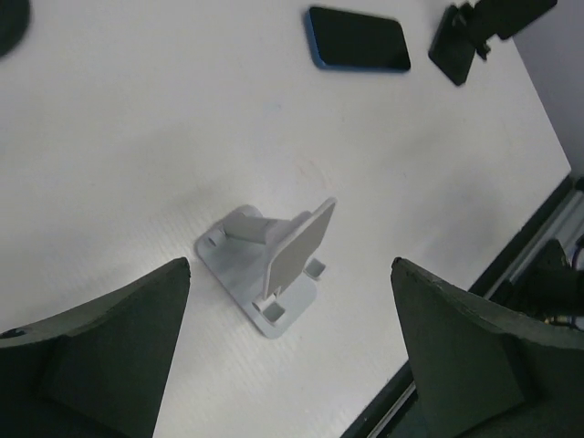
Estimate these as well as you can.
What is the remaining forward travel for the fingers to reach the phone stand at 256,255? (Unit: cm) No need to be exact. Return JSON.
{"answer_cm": 10}

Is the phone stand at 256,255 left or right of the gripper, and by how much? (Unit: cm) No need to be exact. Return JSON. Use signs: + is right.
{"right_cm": -3}

